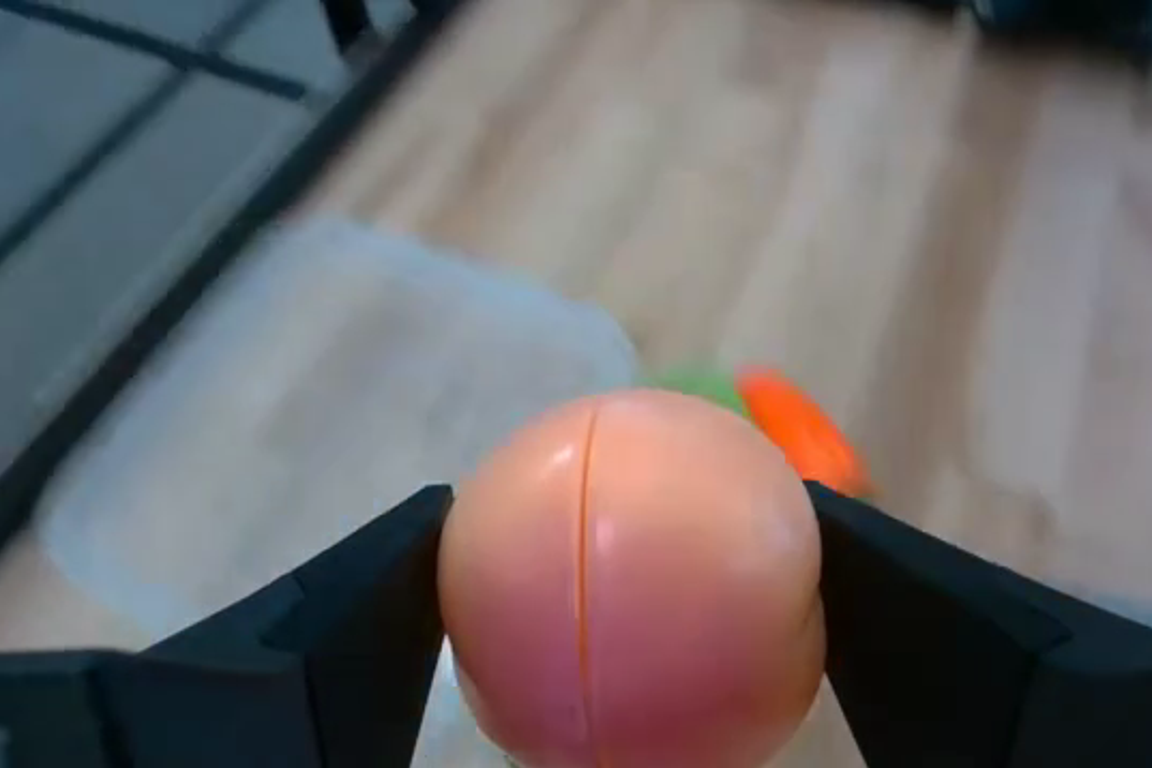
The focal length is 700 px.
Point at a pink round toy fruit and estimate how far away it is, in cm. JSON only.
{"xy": [633, 545], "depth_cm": 7.3}
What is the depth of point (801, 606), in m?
0.078
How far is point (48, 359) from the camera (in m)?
1.487
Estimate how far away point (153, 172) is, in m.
1.752
